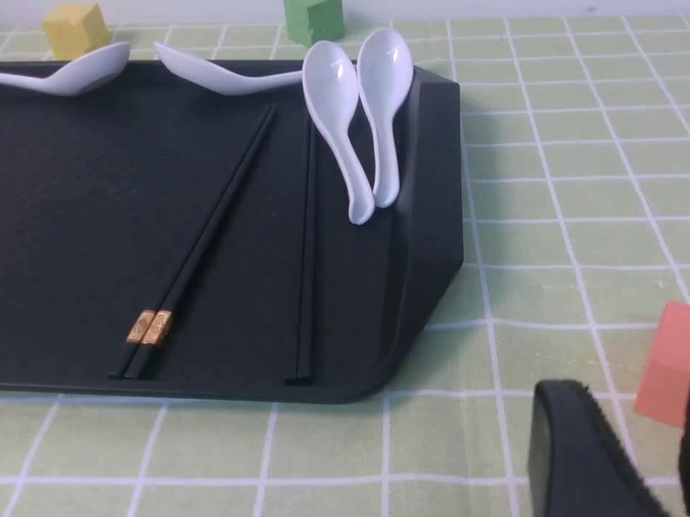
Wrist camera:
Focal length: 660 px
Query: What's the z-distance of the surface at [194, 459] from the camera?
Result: ~11.0in.
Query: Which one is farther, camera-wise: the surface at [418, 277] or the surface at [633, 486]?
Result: The surface at [418, 277].
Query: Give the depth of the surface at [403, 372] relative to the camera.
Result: ~12.1in.
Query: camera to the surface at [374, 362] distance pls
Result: ~12.1in.
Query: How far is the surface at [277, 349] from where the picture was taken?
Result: ~12.4in.
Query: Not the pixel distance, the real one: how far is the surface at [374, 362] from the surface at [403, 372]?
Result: ~0.6in.
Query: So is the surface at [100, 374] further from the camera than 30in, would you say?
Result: No.
